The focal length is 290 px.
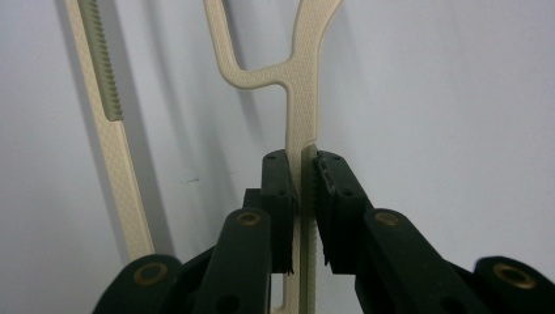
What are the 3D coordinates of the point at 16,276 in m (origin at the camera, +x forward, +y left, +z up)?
(0.117, 0.108, -0.050)

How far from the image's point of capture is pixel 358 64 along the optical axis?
0.576 feet

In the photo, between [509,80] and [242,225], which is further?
[509,80]

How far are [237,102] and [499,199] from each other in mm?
205

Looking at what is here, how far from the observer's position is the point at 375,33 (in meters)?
0.181

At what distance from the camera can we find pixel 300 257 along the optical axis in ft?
0.290

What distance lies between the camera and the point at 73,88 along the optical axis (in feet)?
0.415

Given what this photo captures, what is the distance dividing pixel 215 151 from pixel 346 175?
85 mm

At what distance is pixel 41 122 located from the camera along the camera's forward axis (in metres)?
0.122

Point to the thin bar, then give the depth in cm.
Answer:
[300, 131], 8.6 cm

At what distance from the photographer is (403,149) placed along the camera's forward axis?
7.23 inches

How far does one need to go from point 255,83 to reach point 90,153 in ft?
0.294

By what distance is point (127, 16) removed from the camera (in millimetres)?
135

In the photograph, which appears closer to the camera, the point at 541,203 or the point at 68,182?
the point at 68,182

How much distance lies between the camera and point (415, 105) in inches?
7.43

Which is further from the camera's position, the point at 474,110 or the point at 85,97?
the point at 474,110

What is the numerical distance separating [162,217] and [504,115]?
0.251 meters

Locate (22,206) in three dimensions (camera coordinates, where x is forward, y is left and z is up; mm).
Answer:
(119, 107, -21)
